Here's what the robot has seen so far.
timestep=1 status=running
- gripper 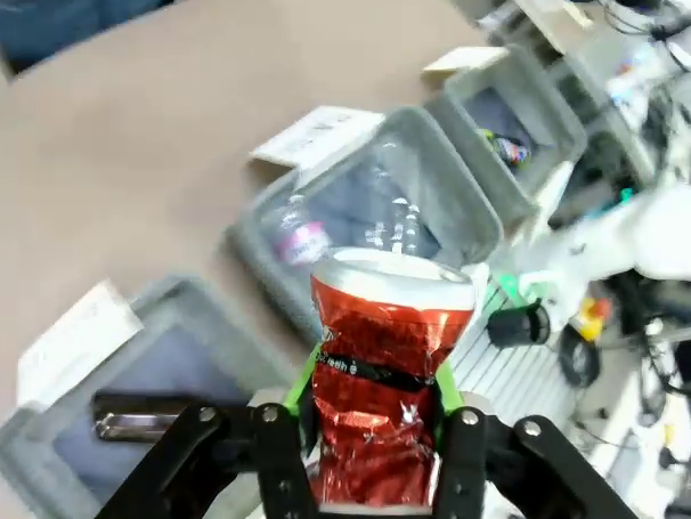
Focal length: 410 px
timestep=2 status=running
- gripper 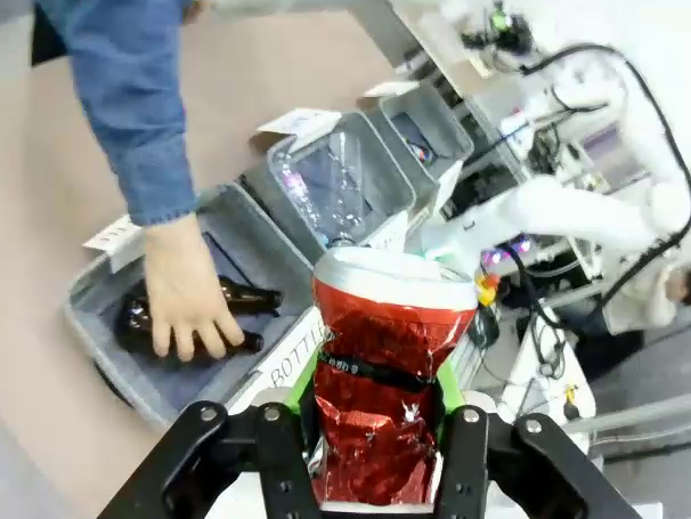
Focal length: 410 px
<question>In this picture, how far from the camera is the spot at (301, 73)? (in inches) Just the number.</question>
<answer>34.1</answer>
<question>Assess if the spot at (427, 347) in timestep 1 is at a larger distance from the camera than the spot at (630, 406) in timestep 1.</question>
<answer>No.</answer>
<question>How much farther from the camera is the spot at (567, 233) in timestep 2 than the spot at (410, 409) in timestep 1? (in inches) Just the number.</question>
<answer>29.4</answer>
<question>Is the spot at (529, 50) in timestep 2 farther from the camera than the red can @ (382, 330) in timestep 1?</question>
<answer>Yes.</answer>
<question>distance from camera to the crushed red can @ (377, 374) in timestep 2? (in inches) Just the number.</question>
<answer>4.7</answer>
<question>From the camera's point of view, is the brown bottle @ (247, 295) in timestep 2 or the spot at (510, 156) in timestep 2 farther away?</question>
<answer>spot at (510, 156) in timestep 2</answer>
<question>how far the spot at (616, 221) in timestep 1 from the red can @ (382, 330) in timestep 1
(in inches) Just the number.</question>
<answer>28.4</answer>
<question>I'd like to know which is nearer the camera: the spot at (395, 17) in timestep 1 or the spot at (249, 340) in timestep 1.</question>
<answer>spot at (249, 340) in timestep 1</answer>
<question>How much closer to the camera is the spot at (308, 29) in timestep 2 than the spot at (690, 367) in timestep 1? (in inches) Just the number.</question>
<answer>34.7</answer>
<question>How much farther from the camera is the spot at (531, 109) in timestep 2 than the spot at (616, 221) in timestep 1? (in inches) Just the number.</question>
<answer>49.7</answer>
